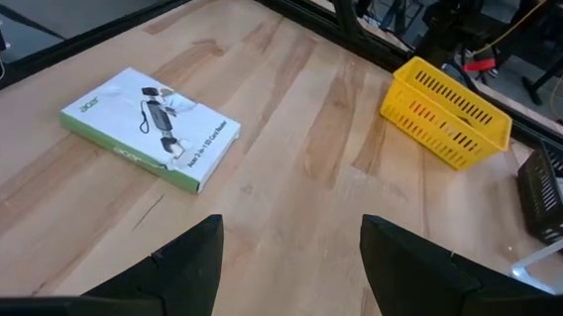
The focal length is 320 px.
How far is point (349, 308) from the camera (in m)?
0.23
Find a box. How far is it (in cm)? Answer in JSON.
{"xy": [161, 129], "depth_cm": 25.1}
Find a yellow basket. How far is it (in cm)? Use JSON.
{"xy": [433, 108], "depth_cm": 37.4}
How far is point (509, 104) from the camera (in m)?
0.63
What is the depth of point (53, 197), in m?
0.20
